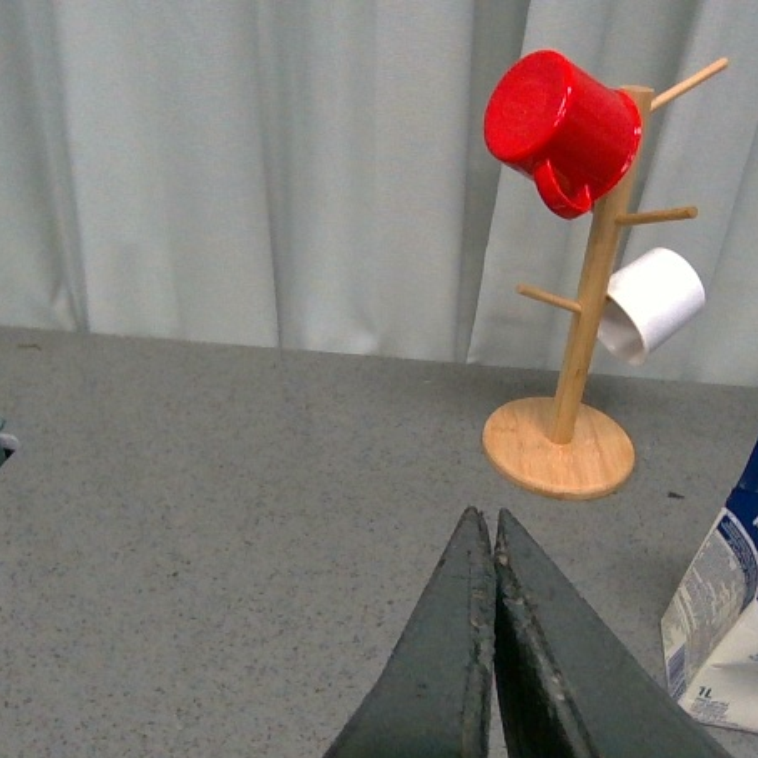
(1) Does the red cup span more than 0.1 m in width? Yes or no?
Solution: no
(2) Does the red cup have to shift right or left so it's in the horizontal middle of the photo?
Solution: left
